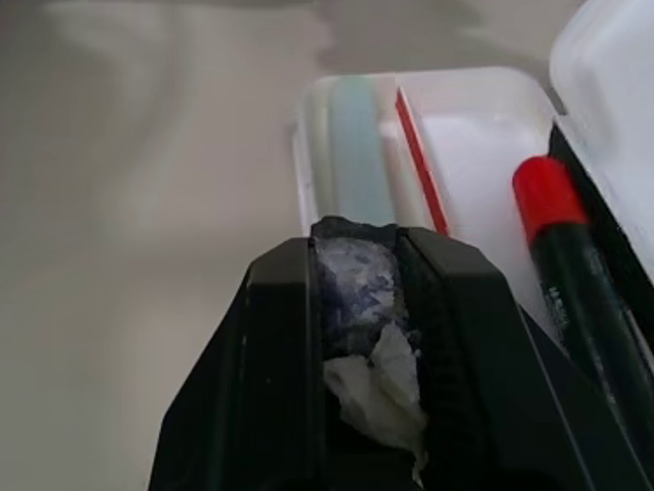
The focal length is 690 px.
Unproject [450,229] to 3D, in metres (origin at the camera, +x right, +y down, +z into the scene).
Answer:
(0.037, -0.005, 0.208)

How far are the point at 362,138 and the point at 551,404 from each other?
15.9cm

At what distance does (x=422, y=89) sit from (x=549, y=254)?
0.080 metres

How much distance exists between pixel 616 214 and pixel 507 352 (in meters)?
0.132

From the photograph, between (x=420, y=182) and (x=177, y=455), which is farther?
(x=420, y=182)

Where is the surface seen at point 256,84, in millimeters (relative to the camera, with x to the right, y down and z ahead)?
(-28, -62, 262)

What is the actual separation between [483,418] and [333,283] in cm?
2.8

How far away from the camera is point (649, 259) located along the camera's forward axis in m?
0.174

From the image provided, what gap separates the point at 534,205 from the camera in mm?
195

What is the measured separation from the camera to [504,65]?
274 millimetres

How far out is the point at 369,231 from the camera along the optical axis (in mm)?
93

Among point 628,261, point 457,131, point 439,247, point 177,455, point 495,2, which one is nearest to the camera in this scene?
point 177,455

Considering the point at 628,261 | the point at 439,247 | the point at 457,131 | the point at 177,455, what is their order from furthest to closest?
the point at 457,131 → the point at 628,261 → the point at 439,247 → the point at 177,455

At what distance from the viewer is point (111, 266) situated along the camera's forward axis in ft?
0.654

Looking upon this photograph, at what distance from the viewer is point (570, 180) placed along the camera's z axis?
0.199 meters

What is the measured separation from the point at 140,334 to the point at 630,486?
14.4 centimetres

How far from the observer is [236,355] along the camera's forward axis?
67 mm

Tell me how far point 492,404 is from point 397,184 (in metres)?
0.156

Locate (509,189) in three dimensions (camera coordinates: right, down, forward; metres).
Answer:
(0.058, -0.018, 0.221)

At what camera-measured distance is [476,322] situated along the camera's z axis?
70mm

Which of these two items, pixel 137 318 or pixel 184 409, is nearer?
pixel 184 409

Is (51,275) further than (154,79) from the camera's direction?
No

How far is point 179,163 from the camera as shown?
23.0 centimetres
